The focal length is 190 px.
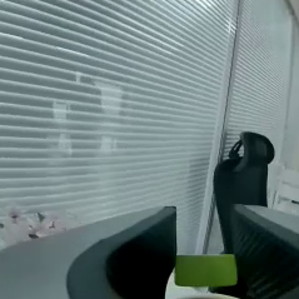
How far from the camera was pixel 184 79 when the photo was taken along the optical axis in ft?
2.055

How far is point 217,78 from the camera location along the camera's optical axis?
28.75 inches

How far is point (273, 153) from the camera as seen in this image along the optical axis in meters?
0.866

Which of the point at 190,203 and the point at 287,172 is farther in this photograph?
the point at 287,172

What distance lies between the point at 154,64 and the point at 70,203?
45.0 centimetres

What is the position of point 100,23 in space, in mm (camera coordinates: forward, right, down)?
(422, -139, -307)

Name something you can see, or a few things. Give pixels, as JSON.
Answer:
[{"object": "green block", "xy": [206, 271]}]

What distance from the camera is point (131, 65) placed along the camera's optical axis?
1.650ft

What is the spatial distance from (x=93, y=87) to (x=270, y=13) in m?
1.359

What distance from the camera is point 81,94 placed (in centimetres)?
45.2

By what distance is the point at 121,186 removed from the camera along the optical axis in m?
0.582

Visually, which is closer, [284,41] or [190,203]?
[190,203]

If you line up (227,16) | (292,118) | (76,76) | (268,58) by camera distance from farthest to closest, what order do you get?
(292,118)
(268,58)
(227,16)
(76,76)

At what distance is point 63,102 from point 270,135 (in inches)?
56.07

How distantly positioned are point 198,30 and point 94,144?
21.26 inches

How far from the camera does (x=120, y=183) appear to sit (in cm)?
57.5

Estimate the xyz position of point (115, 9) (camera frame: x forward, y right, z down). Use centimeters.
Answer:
(42.8, -10.9, -35.8)

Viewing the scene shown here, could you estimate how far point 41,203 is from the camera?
0.452 meters
